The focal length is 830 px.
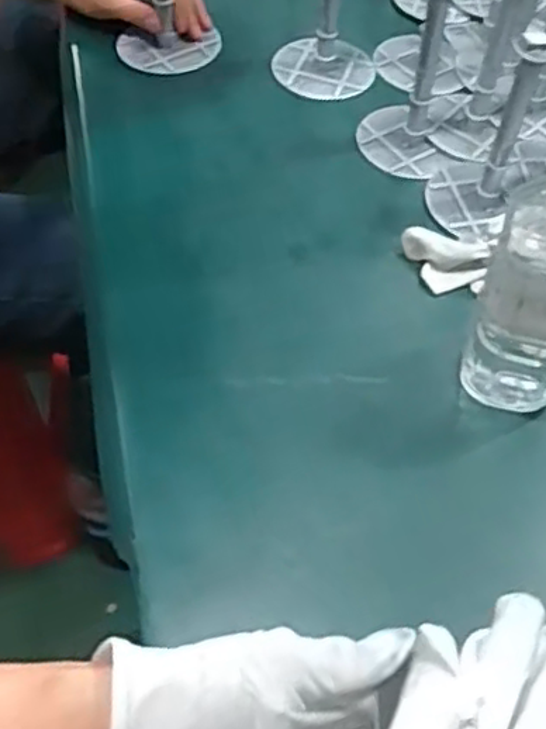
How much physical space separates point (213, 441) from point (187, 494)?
0.125ft

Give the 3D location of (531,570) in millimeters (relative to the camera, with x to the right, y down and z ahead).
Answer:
(150, 118, 484)

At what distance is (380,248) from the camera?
2.051ft

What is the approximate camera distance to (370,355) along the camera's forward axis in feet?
1.862

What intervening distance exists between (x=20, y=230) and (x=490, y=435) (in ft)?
1.463

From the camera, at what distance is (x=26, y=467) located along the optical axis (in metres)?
1.165

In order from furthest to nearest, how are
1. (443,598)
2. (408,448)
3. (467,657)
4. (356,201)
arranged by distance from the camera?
(356,201), (408,448), (443,598), (467,657)

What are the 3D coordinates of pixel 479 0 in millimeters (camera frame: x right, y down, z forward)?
(216, -382, 815)

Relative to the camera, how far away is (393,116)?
707 mm

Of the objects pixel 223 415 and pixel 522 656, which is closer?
pixel 522 656

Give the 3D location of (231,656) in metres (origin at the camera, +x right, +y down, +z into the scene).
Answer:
(-0.016, 0.123, 0.375)

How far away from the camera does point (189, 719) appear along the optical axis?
35.6cm

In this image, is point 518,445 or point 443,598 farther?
point 518,445

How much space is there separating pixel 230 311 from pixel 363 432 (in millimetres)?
135

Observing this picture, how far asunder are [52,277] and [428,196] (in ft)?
1.091

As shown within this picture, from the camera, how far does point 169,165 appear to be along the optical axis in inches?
27.04

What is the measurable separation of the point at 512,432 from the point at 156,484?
22.6 centimetres

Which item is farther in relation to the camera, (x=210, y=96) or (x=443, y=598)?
(x=210, y=96)

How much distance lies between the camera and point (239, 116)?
71.4 centimetres

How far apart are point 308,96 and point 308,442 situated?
354 millimetres

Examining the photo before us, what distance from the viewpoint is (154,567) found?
1.613 ft

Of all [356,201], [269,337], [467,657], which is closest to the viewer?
[467,657]

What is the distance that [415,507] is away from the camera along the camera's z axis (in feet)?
1.647
